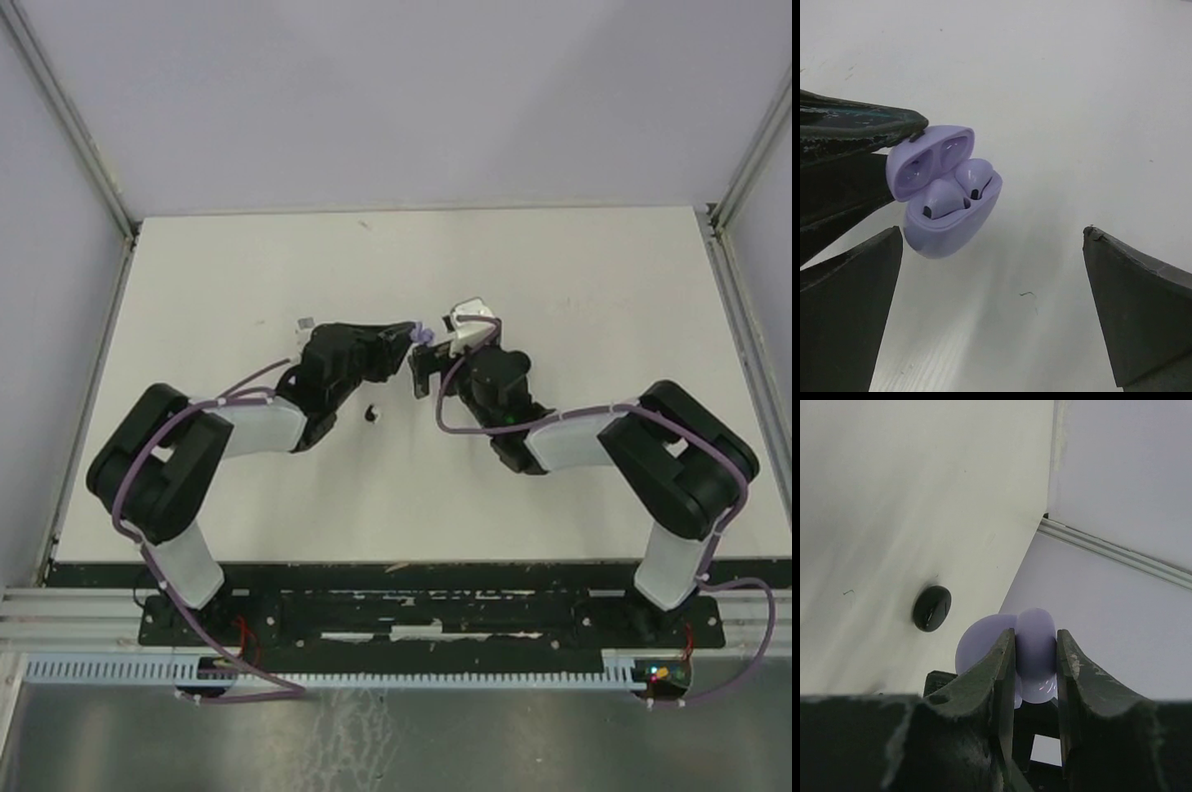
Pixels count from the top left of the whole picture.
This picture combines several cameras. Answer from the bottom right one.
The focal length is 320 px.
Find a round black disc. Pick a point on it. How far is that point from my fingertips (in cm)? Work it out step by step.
Where the fingertips would meet: at (1035, 636), depth ≈ 14.9 cm
Round black disc: at (932, 607), depth ≈ 30.7 cm
Ahead = object depth - fingertip depth = 30.7 - 14.9 = 15.8 cm
Right of the fingertips ≈ -10.3 cm
Down from the fingertips ≈ -0.7 cm
Total distance = √(ahead² + right² + down²) = √(15.8² + (-10.3)² + (-0.7)²) = 18.9 cm
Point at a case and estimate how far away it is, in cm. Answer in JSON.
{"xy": [1034, 653], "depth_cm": 13.6}
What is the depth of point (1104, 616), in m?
0.78
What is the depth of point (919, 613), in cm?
30.3
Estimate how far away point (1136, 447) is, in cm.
51.2
